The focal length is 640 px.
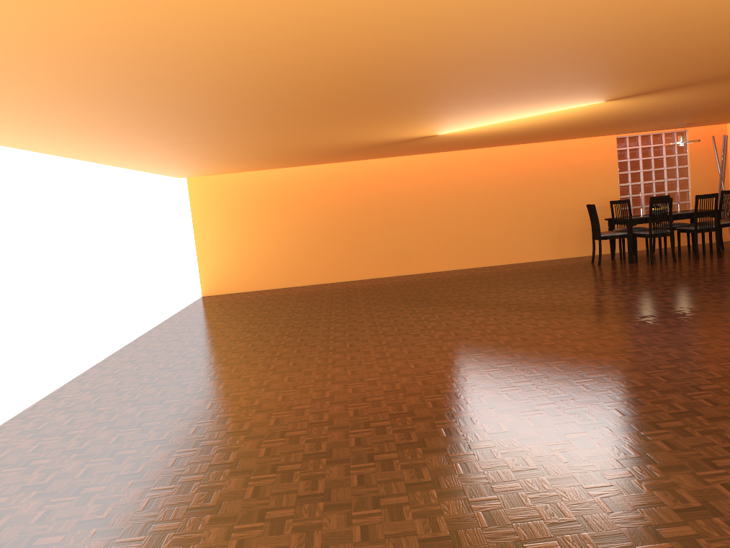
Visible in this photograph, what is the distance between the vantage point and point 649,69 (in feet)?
12.4

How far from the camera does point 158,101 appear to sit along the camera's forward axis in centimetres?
325

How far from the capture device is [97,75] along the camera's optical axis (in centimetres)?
258

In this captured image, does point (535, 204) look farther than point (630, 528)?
Yes

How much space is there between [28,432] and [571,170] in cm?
801

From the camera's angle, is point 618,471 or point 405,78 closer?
point 618,471

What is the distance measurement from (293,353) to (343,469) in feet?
7.70

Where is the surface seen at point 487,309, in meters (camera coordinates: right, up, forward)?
(1.15, -0.33, 6.03)

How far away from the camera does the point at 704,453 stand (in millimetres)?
2480

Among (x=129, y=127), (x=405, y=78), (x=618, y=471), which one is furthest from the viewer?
(x=129, y=127)

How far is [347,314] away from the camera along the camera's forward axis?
258 inches

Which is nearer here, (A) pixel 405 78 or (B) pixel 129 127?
(A) pixel 405 78

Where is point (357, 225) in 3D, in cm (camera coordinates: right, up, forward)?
(-11, 71, 940)

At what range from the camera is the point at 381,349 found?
15.8 ft

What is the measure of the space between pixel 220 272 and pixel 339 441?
674 centimetres

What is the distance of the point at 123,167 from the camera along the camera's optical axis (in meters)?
6.45

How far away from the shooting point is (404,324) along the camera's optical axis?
5.71 m

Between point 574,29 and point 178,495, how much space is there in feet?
8.20

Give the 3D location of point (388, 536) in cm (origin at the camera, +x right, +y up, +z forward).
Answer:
(8, -86, 210)

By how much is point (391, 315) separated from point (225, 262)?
3.97m

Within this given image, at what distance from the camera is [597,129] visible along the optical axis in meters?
7.82

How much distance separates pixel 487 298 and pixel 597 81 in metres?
3.02

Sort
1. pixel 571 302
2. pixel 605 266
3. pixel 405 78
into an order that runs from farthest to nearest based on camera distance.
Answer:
1. pixel 605 266
2. pixel 571 302
3. pixel 405 78
